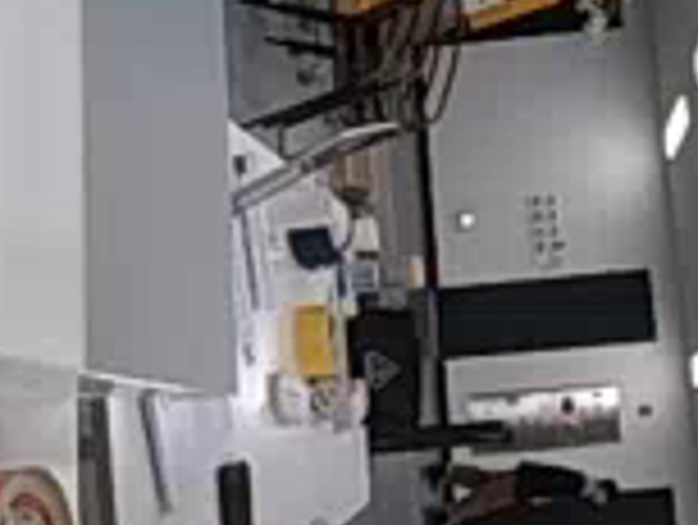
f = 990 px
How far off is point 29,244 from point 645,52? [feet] approximately 25.1 feet
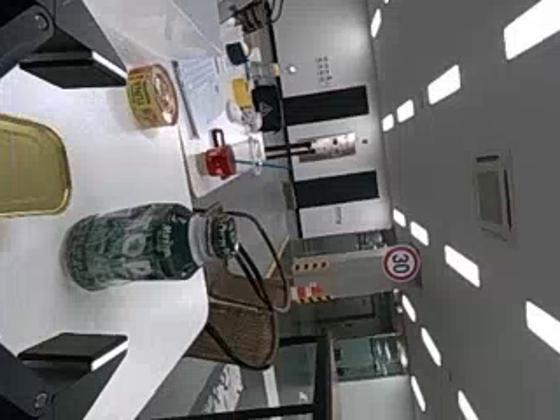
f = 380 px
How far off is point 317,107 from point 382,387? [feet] approximately 22.5 feet
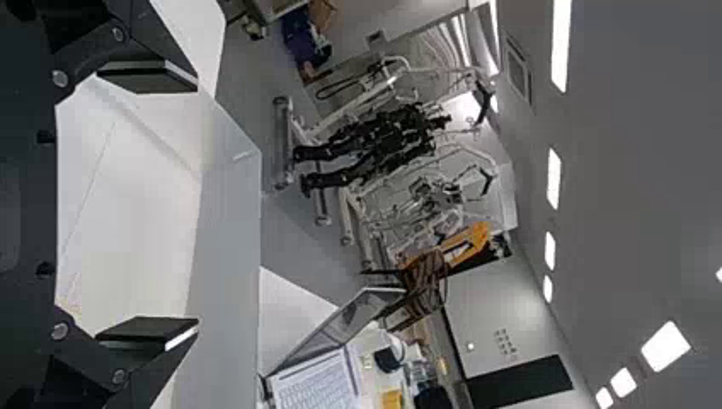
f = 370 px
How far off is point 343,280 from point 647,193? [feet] approximately 9.1 feet
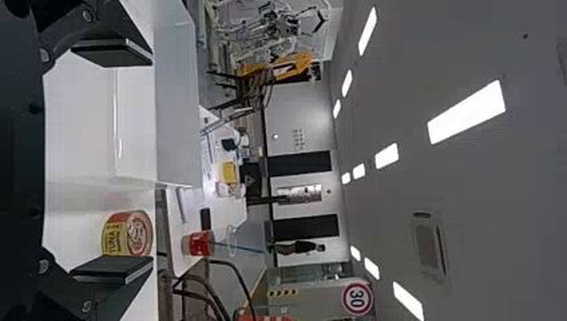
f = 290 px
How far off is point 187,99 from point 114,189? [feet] approximately 0.7 feet
